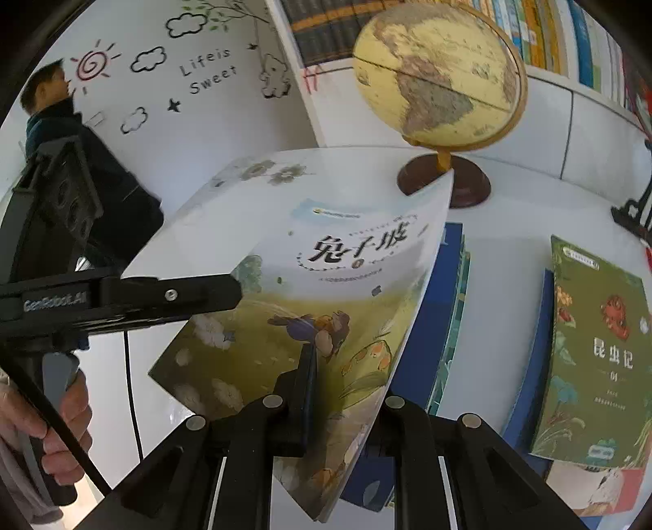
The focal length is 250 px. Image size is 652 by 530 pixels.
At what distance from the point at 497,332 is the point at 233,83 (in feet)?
6.195

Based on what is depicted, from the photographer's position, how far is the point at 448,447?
6.4 centimetres

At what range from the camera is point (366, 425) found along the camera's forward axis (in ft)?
0.247

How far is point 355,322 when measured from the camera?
0.444ft

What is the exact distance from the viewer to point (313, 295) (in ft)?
0.546

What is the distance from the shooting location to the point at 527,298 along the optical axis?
0.591ft

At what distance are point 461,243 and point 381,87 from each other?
16.5 cm

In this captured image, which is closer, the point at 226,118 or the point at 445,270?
the point at 445,270

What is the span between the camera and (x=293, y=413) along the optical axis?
0.077 metres

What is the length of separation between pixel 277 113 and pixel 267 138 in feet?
0.808

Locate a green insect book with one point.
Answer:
(590, 351)

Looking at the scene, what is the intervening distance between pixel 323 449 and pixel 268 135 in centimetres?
199.3

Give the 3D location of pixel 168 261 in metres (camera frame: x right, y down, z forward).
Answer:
(-0.281, -0.047, 0.374)

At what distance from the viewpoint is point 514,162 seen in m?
0.302

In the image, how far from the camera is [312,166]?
0.433 meters

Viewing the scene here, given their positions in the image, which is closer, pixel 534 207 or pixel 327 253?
pixel 327 253

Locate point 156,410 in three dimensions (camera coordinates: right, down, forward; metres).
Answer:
(-0.189, 0.133, 0.203)

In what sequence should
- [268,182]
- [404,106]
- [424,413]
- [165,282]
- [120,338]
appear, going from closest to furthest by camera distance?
[424,413] → [165,282] → [404,106] → [120,338] → [268,182]
